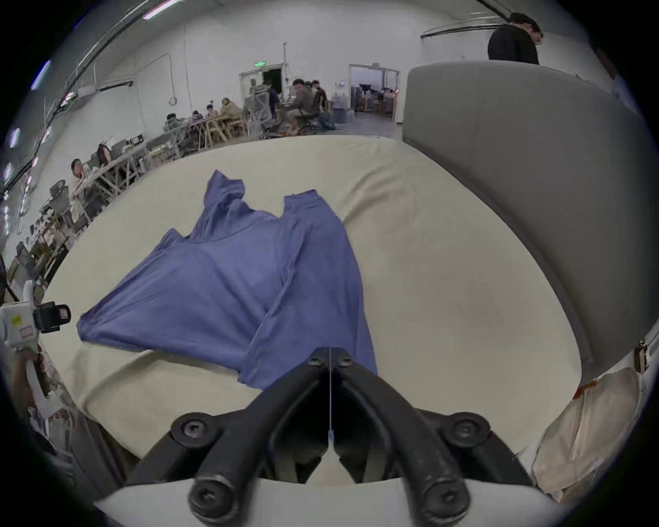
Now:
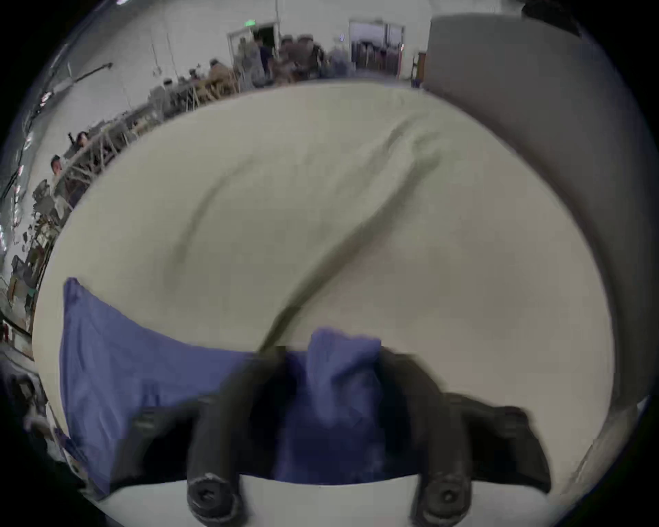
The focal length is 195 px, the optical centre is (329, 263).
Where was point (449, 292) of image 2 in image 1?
[369, 254]
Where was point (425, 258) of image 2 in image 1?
[359, 241]
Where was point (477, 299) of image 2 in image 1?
[387, 258]
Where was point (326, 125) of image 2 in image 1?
[320, 179]
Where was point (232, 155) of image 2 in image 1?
[262, 195]
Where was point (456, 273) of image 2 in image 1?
[376, 247]
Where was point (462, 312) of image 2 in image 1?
[376, 261]
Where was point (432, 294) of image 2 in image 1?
[360, 254]
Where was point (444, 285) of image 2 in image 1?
[368, 251]
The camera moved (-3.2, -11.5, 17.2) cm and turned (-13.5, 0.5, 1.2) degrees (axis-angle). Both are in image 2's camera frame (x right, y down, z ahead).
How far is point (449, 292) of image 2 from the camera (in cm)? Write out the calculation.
In image 1: (369, 254)
Lens distortion: too large to triangulate
Estimated depth ~ 13.8 cm
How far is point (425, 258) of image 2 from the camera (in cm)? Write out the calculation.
In image 1: (359, 241)
Lens distortion: too large to triangulate
Estimated depth ~ 15.5 cm
